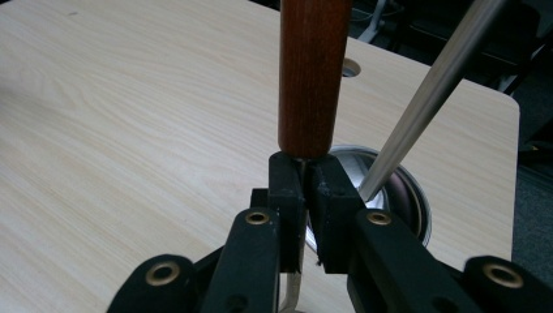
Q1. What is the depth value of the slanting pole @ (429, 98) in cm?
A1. Approximately 17.3 centimetres.

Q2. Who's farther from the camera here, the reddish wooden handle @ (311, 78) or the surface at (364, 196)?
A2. The surface at (364, 196).

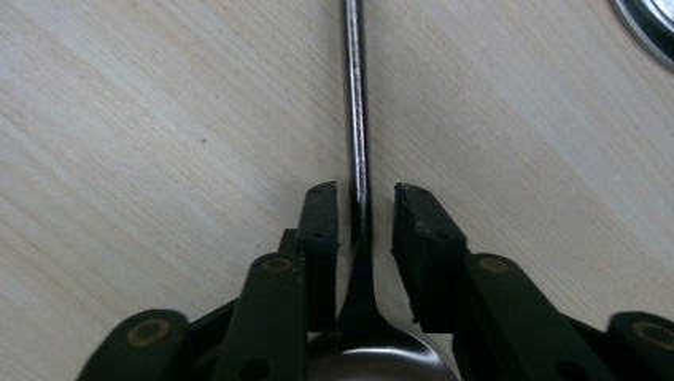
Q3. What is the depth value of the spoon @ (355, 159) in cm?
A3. Approximately 9.1 centimetres.

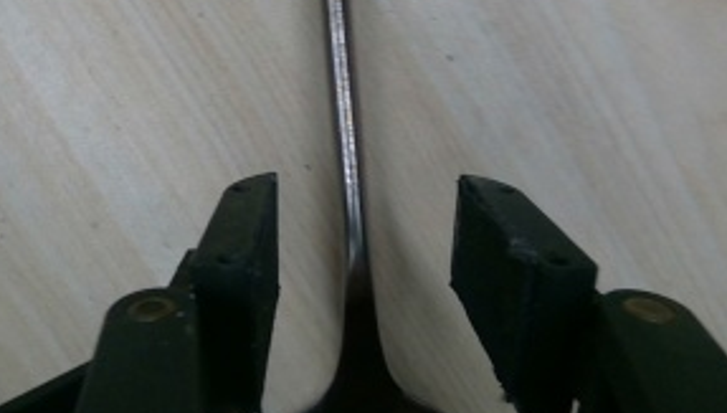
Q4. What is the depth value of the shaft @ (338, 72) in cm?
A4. Approximately 13.1 centimetres.

